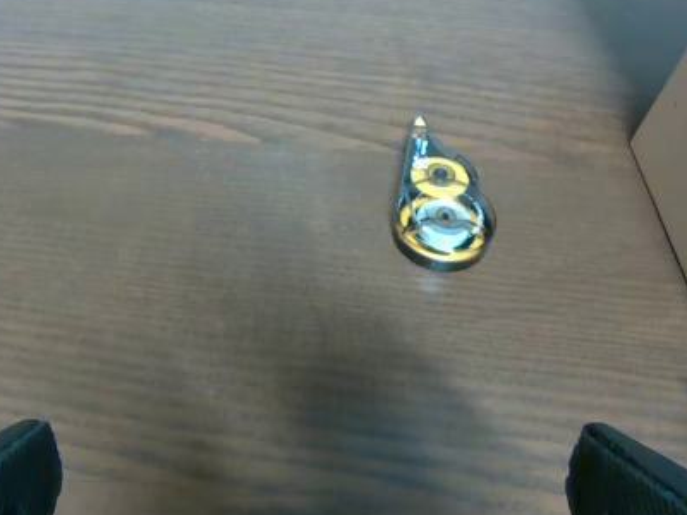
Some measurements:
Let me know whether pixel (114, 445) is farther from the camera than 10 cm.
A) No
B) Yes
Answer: B
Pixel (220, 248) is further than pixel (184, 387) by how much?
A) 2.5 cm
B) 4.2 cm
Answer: B
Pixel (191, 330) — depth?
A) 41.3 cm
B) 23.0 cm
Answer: B
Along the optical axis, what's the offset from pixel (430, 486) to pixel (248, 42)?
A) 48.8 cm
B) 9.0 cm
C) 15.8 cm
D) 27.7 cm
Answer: C
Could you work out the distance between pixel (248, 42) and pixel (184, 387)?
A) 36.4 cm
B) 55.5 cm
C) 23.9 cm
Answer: C
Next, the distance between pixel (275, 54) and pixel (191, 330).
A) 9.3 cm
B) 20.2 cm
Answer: B
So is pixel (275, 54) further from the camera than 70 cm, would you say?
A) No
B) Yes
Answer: A
